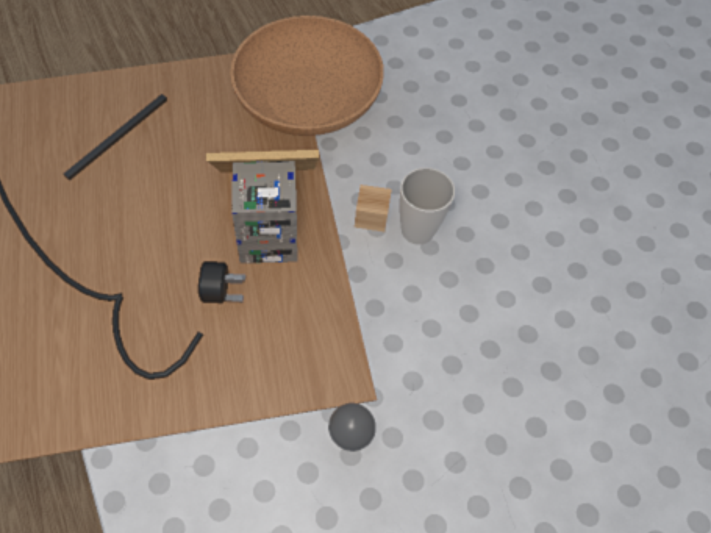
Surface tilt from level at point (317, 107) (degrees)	0
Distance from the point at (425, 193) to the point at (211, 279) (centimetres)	22.3
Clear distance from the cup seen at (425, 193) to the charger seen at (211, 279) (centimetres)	15.8
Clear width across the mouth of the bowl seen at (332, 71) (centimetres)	15.7
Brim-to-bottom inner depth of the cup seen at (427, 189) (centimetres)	6.8
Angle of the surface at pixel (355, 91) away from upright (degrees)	59
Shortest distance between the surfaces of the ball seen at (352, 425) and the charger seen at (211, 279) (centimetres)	13.7
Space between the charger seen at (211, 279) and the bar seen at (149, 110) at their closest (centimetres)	18.7
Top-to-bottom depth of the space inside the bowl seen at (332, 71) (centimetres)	3.9
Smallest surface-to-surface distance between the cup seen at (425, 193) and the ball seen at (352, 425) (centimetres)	17.8
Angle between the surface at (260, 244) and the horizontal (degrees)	90
